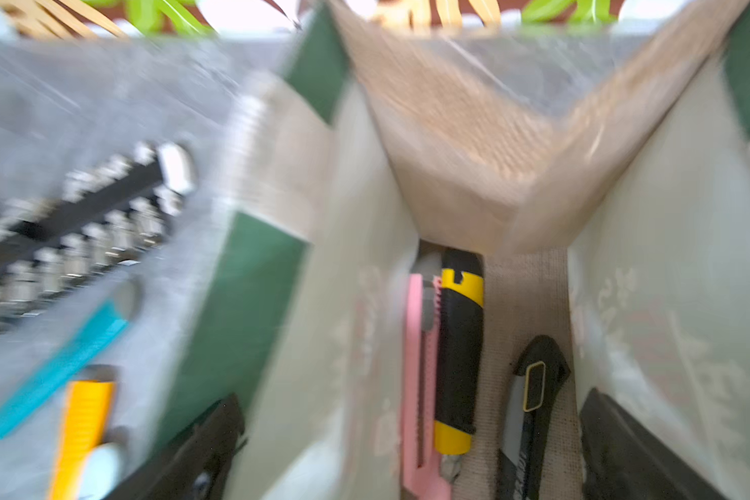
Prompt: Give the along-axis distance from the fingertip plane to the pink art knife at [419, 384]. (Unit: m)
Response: about 0.118m

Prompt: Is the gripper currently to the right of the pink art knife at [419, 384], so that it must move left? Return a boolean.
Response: false

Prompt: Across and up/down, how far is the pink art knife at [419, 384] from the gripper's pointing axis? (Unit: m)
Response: right 0.011m, then down 0.128m

